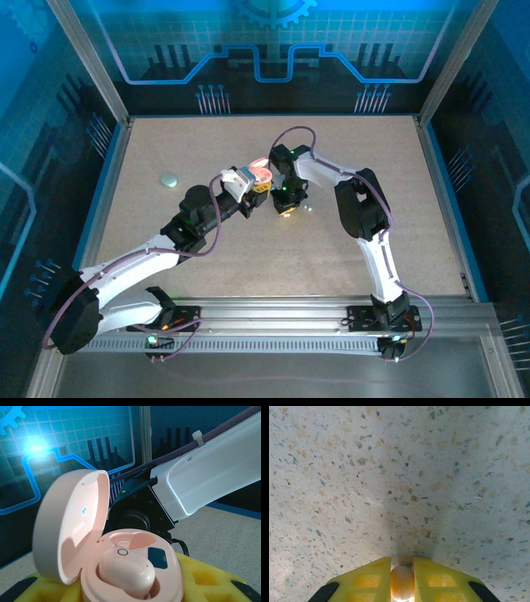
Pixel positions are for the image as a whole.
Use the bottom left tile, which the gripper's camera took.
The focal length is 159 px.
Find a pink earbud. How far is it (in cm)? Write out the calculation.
Position in the image: (126, 571)
Edge pixels: (102, 557), (152, 584)
Apparent span = √((152 - 102)² + (584 - 557)²) = 57 px
True span ≈ 2.0 cm
Distance from the camera = focal length × true span / apparent span = 159 × 2.0 / 57 = 5.6 cm
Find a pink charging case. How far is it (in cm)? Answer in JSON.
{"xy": [69, 528], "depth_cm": 7.0}
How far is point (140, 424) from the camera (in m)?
0.76
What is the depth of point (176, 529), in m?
0.54
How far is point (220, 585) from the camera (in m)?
0.06
